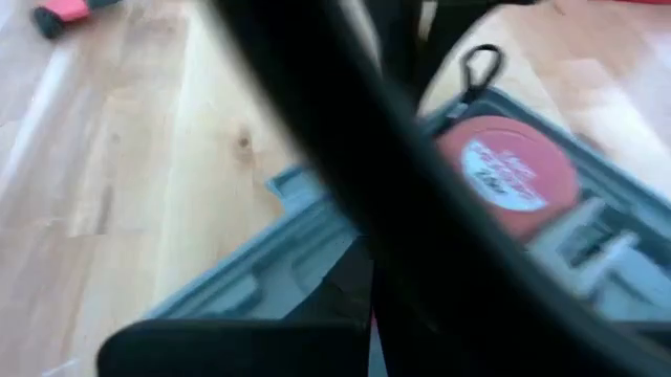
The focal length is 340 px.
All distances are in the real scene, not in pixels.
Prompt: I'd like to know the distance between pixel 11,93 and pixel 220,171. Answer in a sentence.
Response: The 3D distance between pixel 11,93 and pixel 220,171 comes to 151 millimetres.

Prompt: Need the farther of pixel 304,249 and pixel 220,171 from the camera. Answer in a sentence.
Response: Between pixel 304,249 and pixel 220,171, the one lying at greater depth is pixel 220,171.

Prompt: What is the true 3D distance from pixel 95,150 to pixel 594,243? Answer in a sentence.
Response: The estimated distance from pixel 594,243 to pixel 95,150 is 249 millimetres.

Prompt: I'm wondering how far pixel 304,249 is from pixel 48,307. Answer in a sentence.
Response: Pixel 48,307 and pixel 304,249 sit about 109 millimetres from each other.

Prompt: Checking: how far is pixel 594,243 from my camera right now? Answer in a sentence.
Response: Seen from the camera, pixel 594,243 lies at a depth of 145 millimetres.

